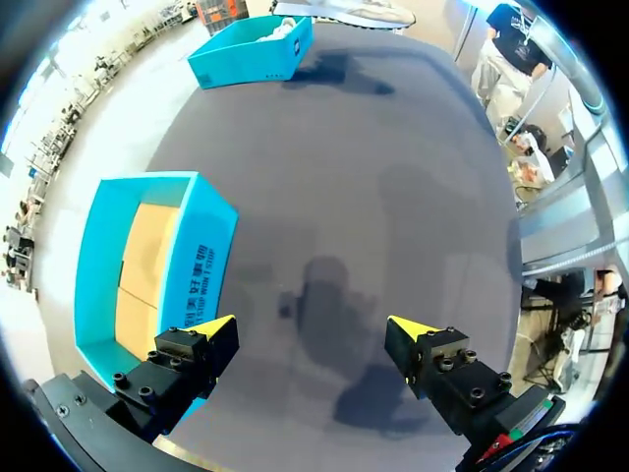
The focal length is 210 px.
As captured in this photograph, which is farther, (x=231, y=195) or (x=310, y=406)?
(x=231, y=195)

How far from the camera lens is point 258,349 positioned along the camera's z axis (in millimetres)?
296

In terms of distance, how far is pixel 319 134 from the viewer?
0.389 m

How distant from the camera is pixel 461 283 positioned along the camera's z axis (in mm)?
305

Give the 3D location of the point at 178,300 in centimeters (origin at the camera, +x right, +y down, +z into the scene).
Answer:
(-16.4, 7.3, 20.8)

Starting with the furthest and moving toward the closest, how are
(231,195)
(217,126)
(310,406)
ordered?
(217,126) > (231,195) > (310,406)

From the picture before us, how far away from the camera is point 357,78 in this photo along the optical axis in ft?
1.455

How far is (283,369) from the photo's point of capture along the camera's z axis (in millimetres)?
287

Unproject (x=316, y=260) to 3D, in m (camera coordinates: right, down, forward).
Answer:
(0.007, 0.031, 0.328)

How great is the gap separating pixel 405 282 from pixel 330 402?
239 millimetres

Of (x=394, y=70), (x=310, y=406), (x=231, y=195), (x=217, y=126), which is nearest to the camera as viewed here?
(x=310, y=406)

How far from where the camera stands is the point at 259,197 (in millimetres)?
358

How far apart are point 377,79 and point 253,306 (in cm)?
65.0

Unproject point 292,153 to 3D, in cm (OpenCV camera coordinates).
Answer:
(-4.0, -16.8, 37.9)

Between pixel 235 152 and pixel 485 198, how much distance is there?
0.560m

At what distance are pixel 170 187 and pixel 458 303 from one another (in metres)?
0.520

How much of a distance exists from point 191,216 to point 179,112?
502mm

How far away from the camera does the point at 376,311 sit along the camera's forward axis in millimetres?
304

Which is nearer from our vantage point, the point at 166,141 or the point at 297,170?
the point at 297,170

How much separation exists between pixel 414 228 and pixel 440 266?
0.085 meters

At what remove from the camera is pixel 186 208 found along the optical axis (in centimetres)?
20.6

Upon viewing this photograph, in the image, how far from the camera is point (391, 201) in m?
0.348

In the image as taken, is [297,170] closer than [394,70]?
Yes
